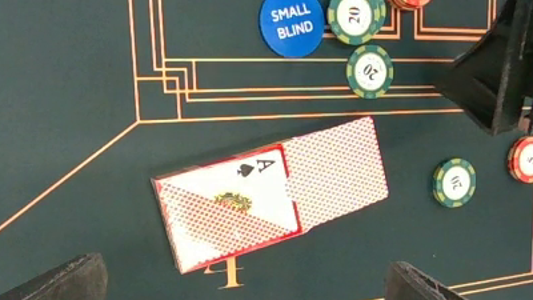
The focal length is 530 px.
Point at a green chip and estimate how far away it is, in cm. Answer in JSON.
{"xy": [455, 182], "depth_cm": 42.9}
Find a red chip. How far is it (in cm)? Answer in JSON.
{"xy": [528, 159], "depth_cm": 45.2}
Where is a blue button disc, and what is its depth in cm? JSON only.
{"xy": [293, 20], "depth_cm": 36.5}
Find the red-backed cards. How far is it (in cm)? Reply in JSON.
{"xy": [269, 192], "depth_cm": 35.8}
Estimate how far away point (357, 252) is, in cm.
41.6
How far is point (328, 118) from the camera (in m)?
0.39
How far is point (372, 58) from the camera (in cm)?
39.1
